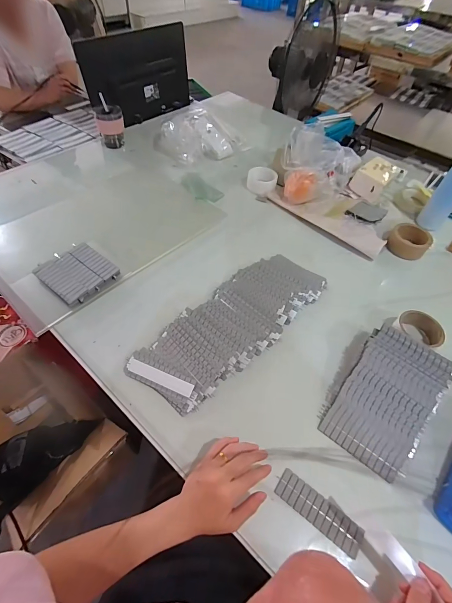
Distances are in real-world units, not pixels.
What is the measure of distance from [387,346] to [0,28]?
189.6cm

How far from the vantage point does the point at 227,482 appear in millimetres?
395

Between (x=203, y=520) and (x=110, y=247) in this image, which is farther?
(x=110, y=247)

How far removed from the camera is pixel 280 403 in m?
0.593

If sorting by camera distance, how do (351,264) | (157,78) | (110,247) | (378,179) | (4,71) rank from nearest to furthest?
(110,247), (351,264), (378,179), (157,78), (4,71)

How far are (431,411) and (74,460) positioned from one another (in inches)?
29.10

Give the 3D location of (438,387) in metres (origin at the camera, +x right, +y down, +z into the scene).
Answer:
(0.361, 0.146, 0.508)

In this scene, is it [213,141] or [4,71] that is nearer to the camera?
[213,141]

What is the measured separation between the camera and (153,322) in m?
0.607

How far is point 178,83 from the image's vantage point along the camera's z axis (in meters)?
1.238

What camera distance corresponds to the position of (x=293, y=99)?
1.428 m

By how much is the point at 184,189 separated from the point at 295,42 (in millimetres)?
1258

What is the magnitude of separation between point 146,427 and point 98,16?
93.13 inches

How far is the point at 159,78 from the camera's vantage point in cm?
117.3

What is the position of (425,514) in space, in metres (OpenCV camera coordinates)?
(0.294, 0.315, 0.441)

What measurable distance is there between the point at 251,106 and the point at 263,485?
1566 millimetres

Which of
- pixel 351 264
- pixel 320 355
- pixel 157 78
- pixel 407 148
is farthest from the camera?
pixel 407 148

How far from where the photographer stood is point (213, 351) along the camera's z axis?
54.4 centimetres

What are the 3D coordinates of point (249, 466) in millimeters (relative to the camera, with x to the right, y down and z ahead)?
(33, 232, 420)

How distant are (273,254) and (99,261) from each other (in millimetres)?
408

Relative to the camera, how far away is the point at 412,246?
0.766 metres

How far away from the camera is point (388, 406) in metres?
0.501

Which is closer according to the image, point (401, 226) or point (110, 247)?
point (110, 247)
